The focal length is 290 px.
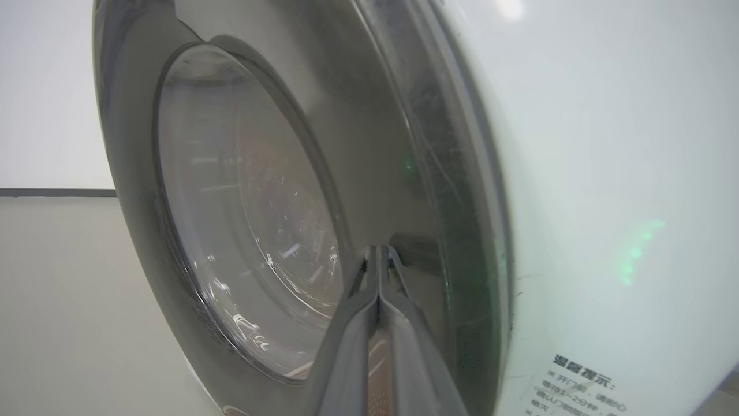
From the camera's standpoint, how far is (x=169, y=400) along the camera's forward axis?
1.808 feet

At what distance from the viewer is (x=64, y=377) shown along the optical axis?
55.8cm

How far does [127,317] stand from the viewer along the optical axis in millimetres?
722

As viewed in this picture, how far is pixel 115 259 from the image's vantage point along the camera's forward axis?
0.873 metres

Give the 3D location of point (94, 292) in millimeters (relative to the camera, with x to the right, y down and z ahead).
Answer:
(-767, 247, 776)

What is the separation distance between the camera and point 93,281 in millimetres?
796

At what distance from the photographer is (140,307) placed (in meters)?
0.756

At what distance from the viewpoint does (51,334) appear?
640 millimetres

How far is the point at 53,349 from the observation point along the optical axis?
1.989 ft

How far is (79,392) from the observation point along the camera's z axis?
53.6cm

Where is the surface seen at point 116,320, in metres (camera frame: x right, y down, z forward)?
(-0.641, 0.297, 0.708)
